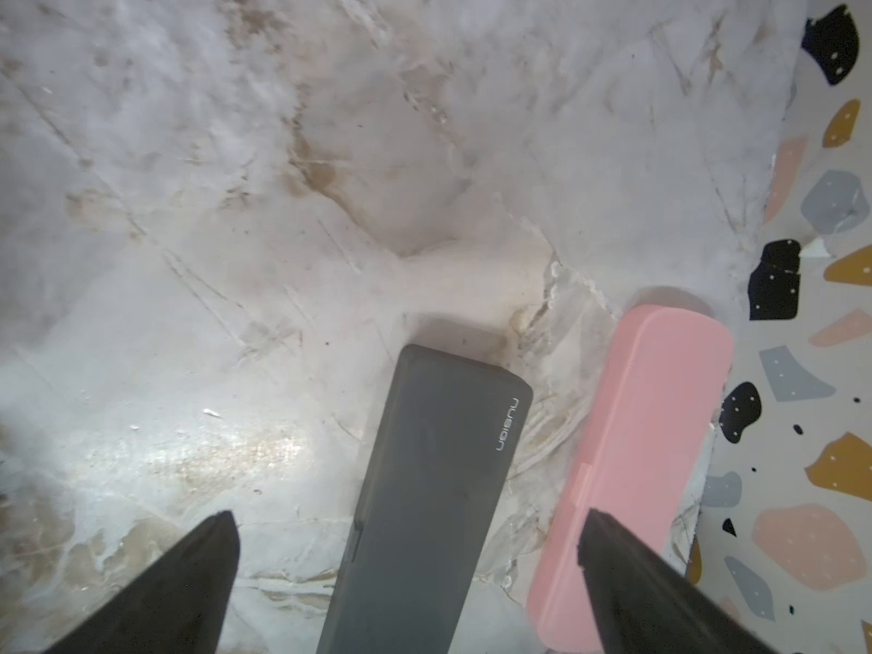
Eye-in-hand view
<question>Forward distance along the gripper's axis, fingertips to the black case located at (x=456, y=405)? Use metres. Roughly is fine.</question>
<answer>0.08 m</answer>
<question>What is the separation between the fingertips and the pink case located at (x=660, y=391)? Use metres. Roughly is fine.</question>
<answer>0.19 m</answer>
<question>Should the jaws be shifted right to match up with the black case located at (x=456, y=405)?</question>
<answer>yep</answer>
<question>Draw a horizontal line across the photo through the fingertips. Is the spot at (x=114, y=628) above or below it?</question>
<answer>below</answer>
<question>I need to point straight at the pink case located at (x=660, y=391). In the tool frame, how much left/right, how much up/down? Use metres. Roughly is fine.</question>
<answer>right 0.15 m, down 0.04 m</answer>
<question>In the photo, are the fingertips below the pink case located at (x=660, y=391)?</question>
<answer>yep</answer>
